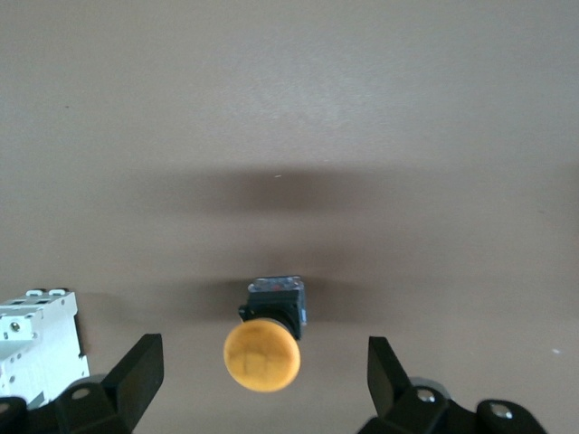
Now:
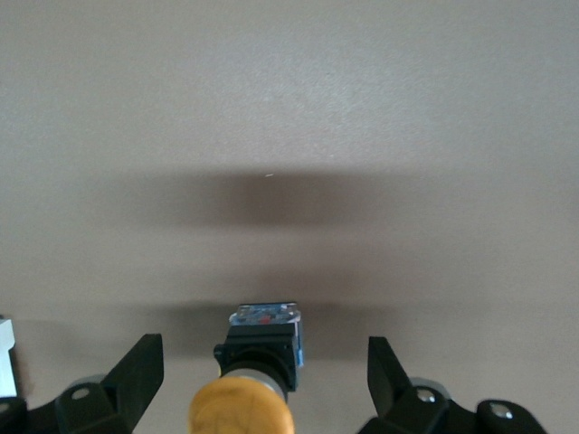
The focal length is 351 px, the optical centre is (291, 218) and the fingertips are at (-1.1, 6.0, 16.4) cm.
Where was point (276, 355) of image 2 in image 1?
[285, 311]
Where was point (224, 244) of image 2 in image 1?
[243, 230]
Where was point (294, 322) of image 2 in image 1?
[298, 289]
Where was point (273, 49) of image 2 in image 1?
[280, 78]
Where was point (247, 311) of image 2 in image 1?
[261, 282]
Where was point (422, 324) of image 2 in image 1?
[398, 292]
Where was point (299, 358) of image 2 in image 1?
[303, 316]
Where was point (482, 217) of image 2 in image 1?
[446, 207]
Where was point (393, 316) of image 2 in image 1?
[376, 285]
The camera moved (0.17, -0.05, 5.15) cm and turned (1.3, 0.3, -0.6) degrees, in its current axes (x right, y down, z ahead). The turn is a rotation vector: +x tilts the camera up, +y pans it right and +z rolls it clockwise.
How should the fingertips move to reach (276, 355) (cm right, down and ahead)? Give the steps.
Same point in image 1: (285, 311)
Lens distortion: small
Without the rotation = (285, 311) rotated by (-1.3, -0.3, 0.6) degrees = (282, 320)
Shift in y = 320 - 355 = -35 px
Pixels from centre = 320 - 218 = 102 px
Depth = (focal length · move down - pixels from centre · move ahead) / shift = (351 · (-0.05) - 102 · 5.15) / (-35) = (-17.55 - 525.3) / (-35) = -542.85 / (-35) = 15.5 cm
Right of the camera = (x - centre x) · depth / focal length = (276 - 291) · 15.5 / 351 = -0.7 cm
Down from the camera = (y - centre y) · depth / focal length = (355 - 218) · 15.5 / 351 = 6.0 cm
Offset = (right, down, depth) - fingertips = (-0.7, 6.0, 15.5) - (-1.1, 6.0, 16.4) = (0.4, 0.0, -0.9) cm
Between the fingers? yes
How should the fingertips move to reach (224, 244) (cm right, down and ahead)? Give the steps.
Same point in image 1: (243, 230)
Lens distortion: small
Without the rotation = (243, 230) rotated by (-1.3, -0.3, 0.6) degrees = (241, 237)
Shift in x = 241 - 224 = 17 px
Pixels from centre = 241 - 291 = -50 px
Depth = (focal length · move right - pixels from centre · move ahead) / shift = (351 · 0.17 - (-50) · 5.15) / 17 = (59.67 - (-257.5)) / 17 = 317.17 / 17 = 18.7 cm
Right of the camera = (x - centre x) · depth / focal length = (224 - 291) · 18.7 / 351 = -3.6 cm
Down from the camera = (y - centre y) · depth / focal length = (244 - 218) · 18.7 / 351 = 1.4 cm
Offset = (right, down, depth) - fingertips = (-3.6, 1.4, 18.7) - (-1.1, 6.0, 16.4) = (-2.5, -4.6, 2.3) cm
Between the fingers? no
